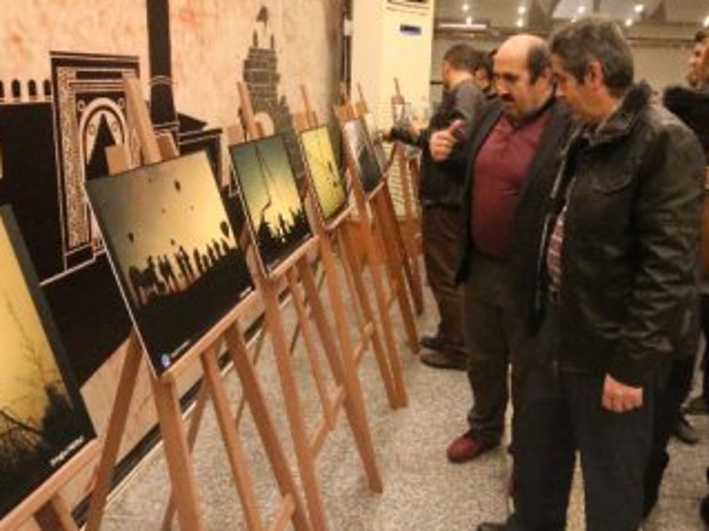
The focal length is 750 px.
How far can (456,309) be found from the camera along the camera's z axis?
3.70 metres

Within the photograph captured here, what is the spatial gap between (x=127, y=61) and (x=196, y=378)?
4.58ft

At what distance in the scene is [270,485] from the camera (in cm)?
270

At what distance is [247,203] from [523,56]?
1.02 meters

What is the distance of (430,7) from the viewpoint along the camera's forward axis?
21.1 feet

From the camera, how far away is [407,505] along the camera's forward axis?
2.51 m

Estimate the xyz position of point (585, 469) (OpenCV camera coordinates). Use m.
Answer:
(0.59, 0.52, 1.89)

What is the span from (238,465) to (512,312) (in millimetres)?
1170

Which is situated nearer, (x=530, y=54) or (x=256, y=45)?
(x=530, y=54)

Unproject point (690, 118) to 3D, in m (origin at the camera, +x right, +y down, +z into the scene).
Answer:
(0.99, -0.43, 2.12)

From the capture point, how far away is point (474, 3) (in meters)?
6.84

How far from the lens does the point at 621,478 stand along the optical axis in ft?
6.03

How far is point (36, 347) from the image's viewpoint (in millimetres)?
1127

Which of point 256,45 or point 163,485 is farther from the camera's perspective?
point 256,45

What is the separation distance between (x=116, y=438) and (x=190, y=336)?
38 cm

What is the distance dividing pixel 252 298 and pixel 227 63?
6.87ft

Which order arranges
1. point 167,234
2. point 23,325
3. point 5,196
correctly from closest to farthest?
point 23,325 → point 167,234 → point 5,196

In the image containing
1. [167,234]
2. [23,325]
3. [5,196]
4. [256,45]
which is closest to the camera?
[23,325]

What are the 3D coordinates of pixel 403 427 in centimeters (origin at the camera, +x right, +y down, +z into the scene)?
(21, 66, 308)

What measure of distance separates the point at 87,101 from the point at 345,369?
1.18 meters

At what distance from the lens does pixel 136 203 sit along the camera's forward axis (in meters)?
1.43

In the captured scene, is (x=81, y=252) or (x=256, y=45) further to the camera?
(x=256, y=45)

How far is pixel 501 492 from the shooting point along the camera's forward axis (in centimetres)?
258
